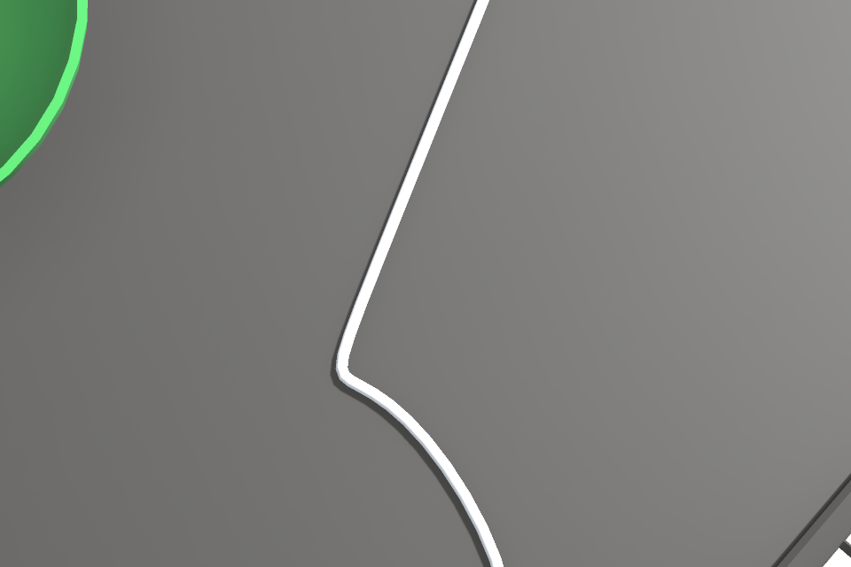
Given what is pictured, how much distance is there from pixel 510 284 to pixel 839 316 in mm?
99

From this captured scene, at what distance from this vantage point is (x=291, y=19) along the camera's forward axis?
0.678 m

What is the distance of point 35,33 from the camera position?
2.179ft

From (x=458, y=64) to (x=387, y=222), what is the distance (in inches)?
2.12

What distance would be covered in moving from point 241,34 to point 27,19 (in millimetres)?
65

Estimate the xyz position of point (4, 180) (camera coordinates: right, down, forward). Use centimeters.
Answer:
(-11.9, -2.9, 62.6)

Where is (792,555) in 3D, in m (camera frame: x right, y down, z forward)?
(0.105, 0.078, 0.630)

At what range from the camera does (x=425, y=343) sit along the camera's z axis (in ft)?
2.154

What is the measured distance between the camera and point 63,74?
24.74 inches

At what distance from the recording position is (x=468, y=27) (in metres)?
0.674

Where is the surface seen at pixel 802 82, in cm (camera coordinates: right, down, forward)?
(11.5, -6.1, 67.3)

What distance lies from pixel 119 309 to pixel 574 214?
0.140 m

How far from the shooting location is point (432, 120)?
66.7 cm

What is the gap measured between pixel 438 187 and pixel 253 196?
0.056 meters

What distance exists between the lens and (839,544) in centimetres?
63.0

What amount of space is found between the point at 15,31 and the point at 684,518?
0.249 meters

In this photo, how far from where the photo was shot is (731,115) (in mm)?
671

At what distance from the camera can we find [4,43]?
2.201ft
